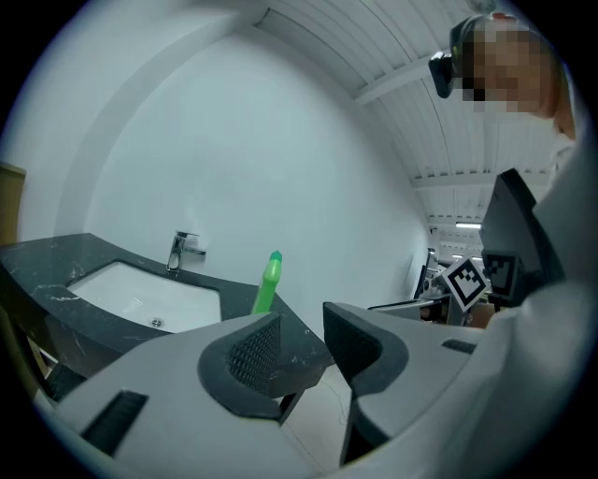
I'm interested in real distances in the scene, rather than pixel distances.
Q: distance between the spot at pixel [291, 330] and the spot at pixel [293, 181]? 784 millimetres
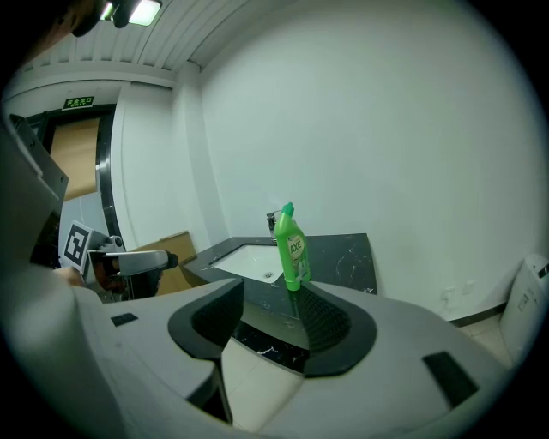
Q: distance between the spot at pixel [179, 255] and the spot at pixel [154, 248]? 247 millimetres
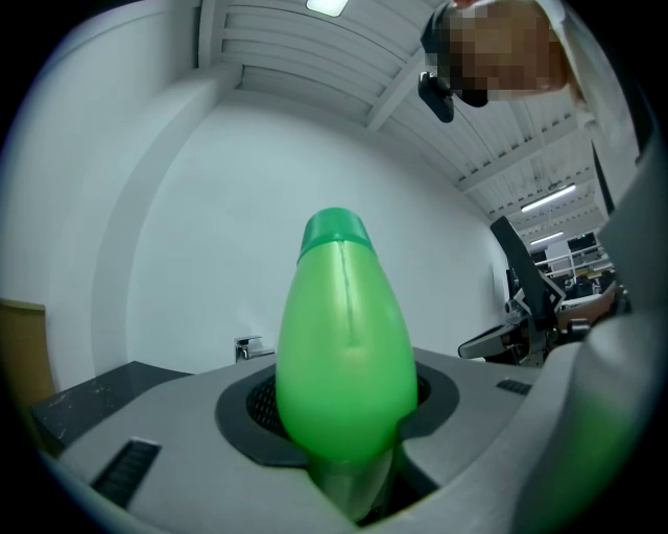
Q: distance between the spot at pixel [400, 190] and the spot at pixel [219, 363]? 1612 millimetres
